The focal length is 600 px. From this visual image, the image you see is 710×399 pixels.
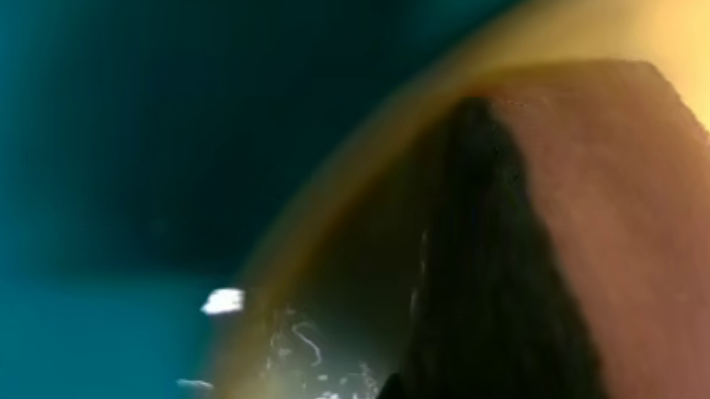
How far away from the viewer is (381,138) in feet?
0.27

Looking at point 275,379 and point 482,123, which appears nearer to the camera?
point 482,123

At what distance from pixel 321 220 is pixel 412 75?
0.081 ft

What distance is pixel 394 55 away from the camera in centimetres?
7.8

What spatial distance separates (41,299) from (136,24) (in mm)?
45

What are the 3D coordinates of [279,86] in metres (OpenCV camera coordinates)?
(-0.010, -0.015, 0.080)

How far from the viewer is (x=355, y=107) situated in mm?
81

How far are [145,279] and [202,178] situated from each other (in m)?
0.02

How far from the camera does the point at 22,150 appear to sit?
86mm

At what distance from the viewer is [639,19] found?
7.7cm

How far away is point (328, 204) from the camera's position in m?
0.09

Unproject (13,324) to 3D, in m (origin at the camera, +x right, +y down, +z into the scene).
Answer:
(-0.051, 0.019, 0.097)

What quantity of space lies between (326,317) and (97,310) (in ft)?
0.11

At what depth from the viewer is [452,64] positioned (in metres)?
0.08

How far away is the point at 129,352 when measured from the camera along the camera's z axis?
0.322 feet

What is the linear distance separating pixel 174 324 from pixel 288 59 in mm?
45

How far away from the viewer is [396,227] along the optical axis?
0.09m

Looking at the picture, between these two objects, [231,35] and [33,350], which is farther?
[33,350]

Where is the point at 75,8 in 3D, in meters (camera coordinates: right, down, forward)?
(-0.034, -0.024, 0.078)

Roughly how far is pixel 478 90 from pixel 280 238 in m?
0.04
